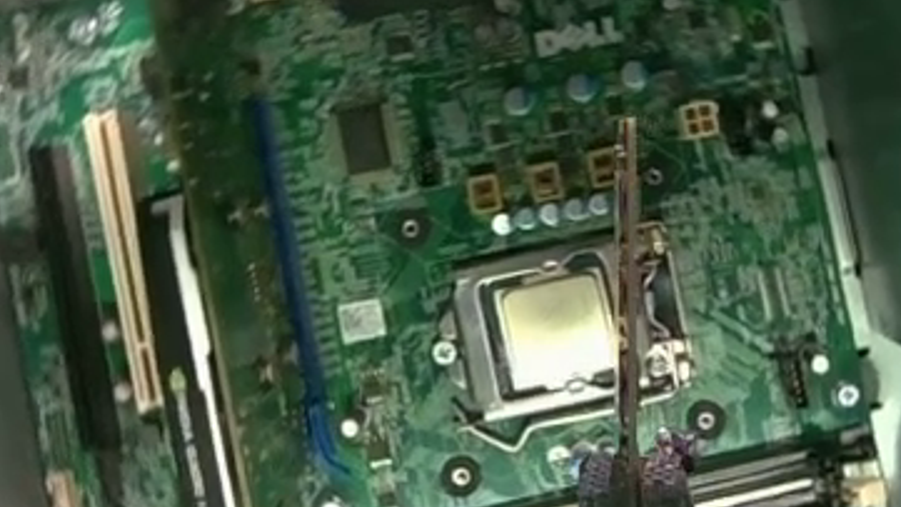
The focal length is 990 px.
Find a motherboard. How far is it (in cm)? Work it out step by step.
Pixel: (310, 258)
Edges: (15, 315), (816, 159)
Apparent size = √((816 - 15)² + (315 - 159)²) = 816 px
Physical size ≈ 24.5 cm
Distance = focal length · physical size / apparent size = 990 · 24.5 / 816 = 29.7 cm
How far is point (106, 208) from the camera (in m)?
0.29
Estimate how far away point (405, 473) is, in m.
0.29
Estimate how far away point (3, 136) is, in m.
0.29
